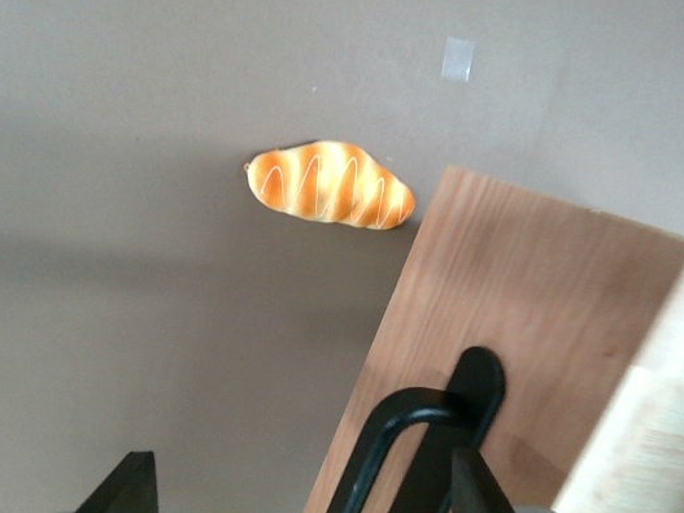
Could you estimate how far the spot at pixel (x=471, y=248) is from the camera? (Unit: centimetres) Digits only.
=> 20.6
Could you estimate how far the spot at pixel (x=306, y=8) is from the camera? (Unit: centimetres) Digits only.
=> 36.7
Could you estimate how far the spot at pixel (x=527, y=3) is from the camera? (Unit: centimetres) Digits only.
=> 40.4
